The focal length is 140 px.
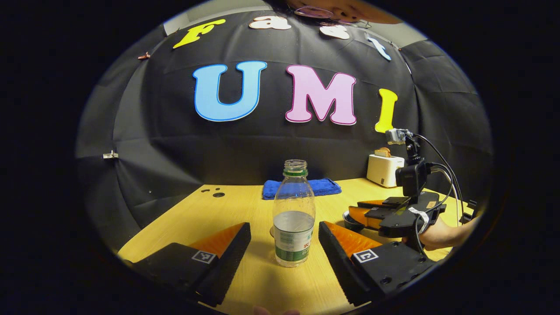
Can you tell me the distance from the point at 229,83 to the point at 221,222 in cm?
58.4

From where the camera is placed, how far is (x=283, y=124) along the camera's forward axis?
1.818 feet

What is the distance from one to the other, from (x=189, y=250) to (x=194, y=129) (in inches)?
23.08

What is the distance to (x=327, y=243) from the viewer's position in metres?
0.109

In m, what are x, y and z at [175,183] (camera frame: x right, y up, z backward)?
(-0.531, -0.137, -0.560)

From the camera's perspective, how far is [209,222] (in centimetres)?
35.0

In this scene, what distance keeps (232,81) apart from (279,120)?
0.277 m

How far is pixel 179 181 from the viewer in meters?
0.565

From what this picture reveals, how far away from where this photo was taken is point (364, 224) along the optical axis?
0.239 metres

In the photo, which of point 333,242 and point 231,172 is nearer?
point 333,242

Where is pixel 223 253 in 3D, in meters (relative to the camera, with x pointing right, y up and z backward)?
(-0.044, -0.083, -0.080)

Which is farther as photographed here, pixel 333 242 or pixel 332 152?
pixel 332 152

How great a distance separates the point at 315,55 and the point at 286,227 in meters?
0.764

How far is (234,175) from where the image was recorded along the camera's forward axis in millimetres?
622

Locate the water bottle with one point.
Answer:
(293, 214)

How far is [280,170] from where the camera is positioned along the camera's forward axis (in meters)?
0.634

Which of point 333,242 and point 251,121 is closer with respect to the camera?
point 333,242

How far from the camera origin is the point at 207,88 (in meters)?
0.462
